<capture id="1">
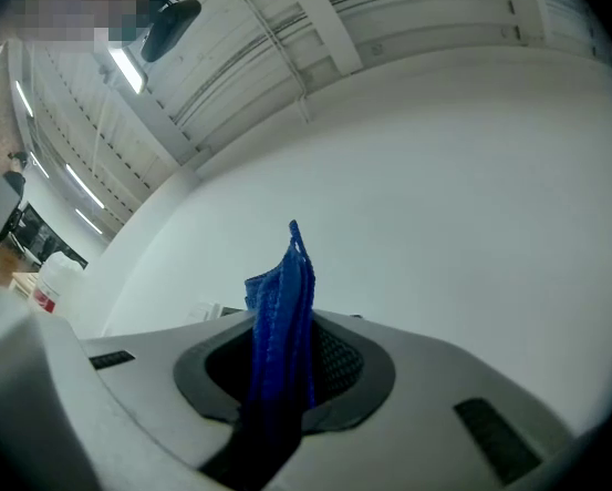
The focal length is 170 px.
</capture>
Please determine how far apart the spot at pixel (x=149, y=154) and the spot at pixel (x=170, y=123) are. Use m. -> 0.83 metres
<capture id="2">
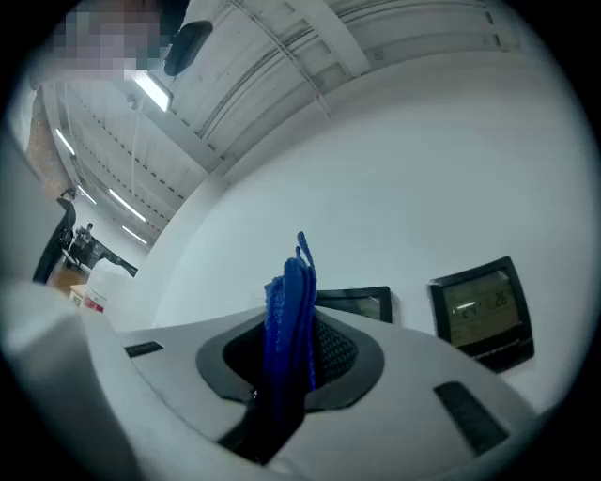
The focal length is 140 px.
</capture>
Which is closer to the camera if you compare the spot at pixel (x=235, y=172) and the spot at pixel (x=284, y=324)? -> the spot at pixel (x=284, y=324)
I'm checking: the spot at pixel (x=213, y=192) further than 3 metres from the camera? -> no
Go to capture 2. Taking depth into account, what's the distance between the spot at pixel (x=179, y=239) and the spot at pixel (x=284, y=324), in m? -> 1.40 metres
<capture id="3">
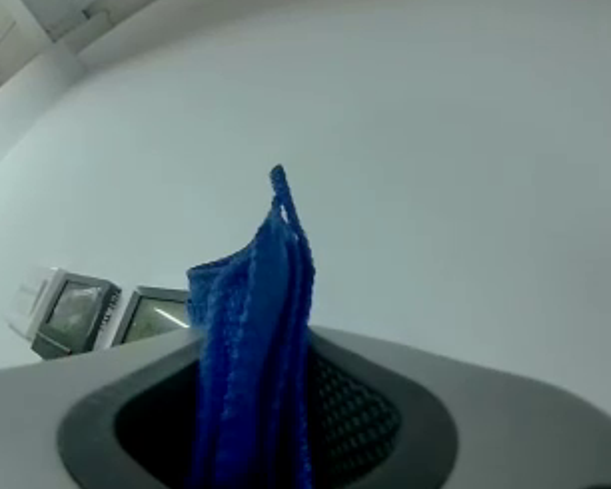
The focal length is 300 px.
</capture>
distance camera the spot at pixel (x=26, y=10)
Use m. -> 0.99 metres
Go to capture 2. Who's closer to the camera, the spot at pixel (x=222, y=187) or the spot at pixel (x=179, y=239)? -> the spot at pixel (x=179, y=239)
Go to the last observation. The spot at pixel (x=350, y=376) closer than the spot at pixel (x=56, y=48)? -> yes
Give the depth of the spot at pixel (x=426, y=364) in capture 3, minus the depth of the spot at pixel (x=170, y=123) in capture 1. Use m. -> -1.19 metres
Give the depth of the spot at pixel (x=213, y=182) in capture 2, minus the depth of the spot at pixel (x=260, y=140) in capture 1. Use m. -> 0.30 metres
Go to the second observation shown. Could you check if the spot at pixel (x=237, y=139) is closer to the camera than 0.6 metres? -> no
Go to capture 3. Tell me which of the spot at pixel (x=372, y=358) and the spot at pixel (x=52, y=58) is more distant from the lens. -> the spot at pixel (x=52, y=58)
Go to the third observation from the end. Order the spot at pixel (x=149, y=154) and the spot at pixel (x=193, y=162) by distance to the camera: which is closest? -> the spot at pixel (x=193, y=162)
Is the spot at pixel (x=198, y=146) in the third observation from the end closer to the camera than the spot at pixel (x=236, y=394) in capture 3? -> no
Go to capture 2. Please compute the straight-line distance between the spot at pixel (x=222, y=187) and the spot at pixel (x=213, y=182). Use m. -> 0.11 metres
